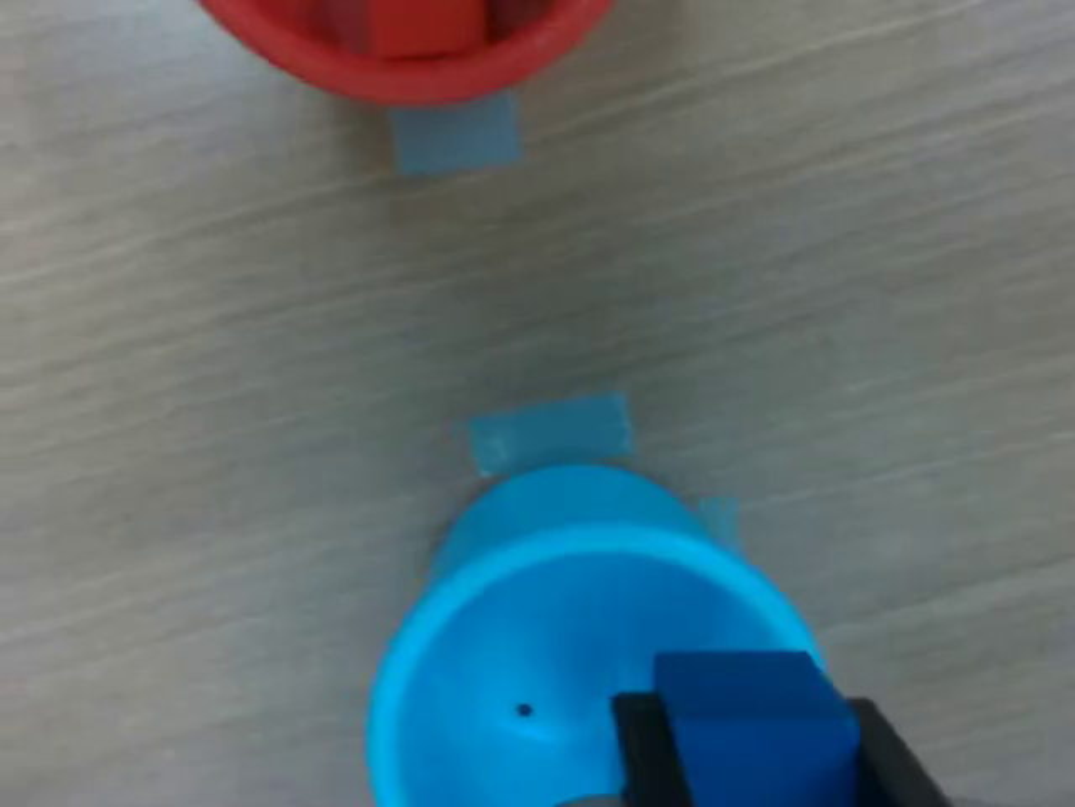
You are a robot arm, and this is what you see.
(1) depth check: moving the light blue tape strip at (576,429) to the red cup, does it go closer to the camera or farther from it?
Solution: closer
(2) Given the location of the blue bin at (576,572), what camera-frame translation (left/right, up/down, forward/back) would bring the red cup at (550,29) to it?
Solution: 0.9 cm to the right / 11.4 cm down / 10.0 cm forward
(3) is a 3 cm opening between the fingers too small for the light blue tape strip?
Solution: no
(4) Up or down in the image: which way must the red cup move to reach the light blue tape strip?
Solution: down
